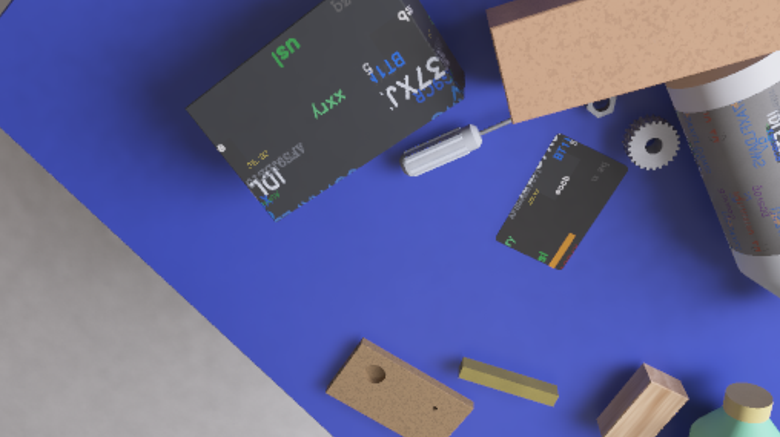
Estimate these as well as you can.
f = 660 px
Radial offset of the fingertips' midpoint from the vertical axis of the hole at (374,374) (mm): 202mm
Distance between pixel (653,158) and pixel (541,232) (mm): 88mm
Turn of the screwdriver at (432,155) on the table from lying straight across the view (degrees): 26 deg
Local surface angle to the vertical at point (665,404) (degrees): 90 deg
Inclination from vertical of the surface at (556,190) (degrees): 90 deg
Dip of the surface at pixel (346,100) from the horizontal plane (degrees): 0 deg
